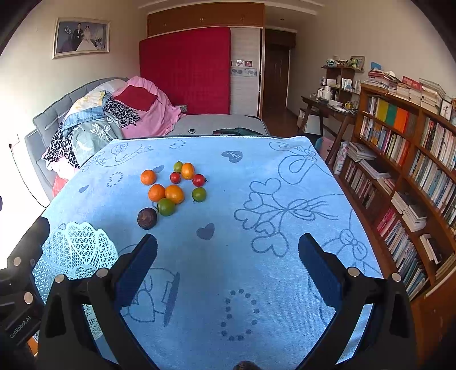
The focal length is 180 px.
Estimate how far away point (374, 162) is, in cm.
127.6
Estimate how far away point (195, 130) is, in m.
1.74
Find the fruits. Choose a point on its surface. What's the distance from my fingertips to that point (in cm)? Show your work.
Where the fingertips would meet: pixel (227, 235), depth: about 12.9 cm
Fruits: pixel (174, 188), depth: about 34.7 cm
Forward = object depth - fingertip depth = 34.7 - 12.9 = 21.8 cm
Right of the fingertips: about -10.6 cm
Down from the fingertips: about -3.3 cm
Total distance = sqrt(forward^2 + right^2 + down^2) = sqrt(21.8^2 + (-10.6)^2 + (-3.3)^2) = 24.5 cm
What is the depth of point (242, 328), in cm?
17.0
